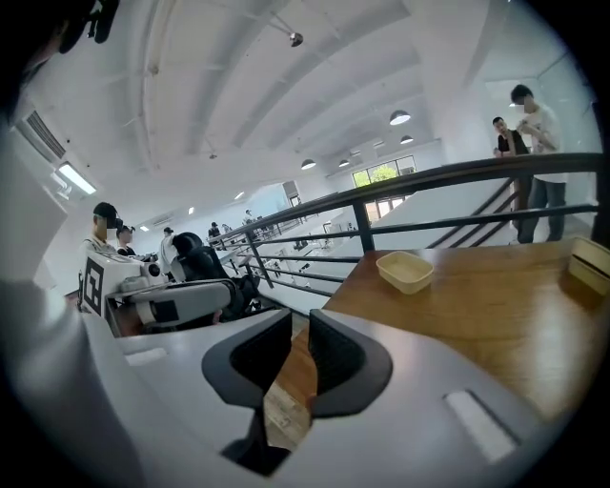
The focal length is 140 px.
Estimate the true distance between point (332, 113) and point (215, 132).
Just about 310 cm.
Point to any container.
(405, 271)
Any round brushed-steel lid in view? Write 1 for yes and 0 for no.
0
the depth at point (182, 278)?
It's 91 cm away.
